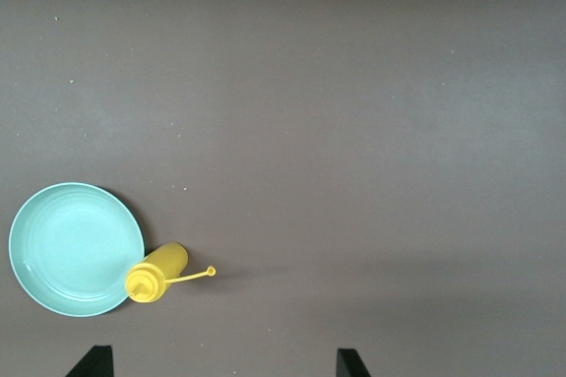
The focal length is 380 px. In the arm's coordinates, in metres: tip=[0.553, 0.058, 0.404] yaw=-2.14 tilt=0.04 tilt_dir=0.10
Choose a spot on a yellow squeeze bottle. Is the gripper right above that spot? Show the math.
Yellow squeeze bottle: pixel (151, 276)
Going straight down, the gripper lands at: (250, 235)
Offset right in the image: about -0.106 m
Offset up in the image: about -0.025 m
Image right, in the arm's axes = (cos(yaw), sin(yaw)) = (cos(-2.14), sin(-2.14)) = (-0.539, -0.842)
Image up, in the arm's axes = (-sin(yaw), cos(yaw)) = (0.842, -0.539)
Move = offset right * image right + offset up * image up = -0.106 * (-0.539, -0.842) + (-0.025) * (0.842, -0.539) = (0.036, 0.103) m
New position = tip + move = (0.553, 0.058) + (0.036, 0.103) = (0.589, 0.161) m
Distance to move = sqrt(0.036^2 + 0.103^2) = 0.109 m
Lined up (within 0.02 m)? 0.109 >= 0.02, so no
